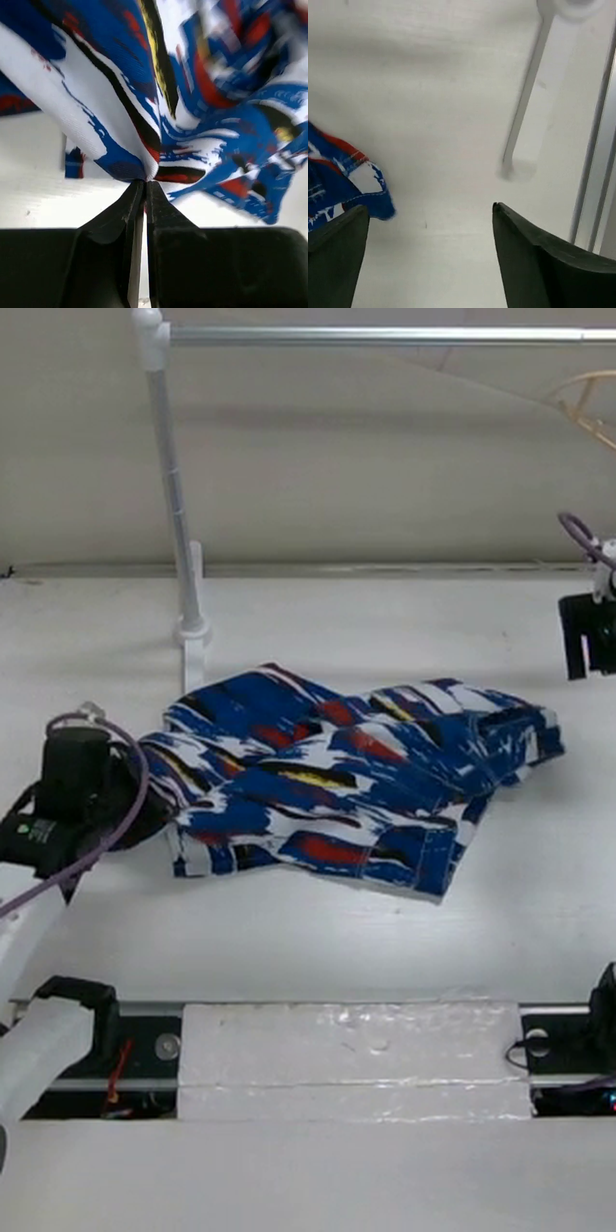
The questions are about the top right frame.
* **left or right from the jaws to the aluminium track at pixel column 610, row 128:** right
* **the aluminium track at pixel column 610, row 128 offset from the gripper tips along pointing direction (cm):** 17.0
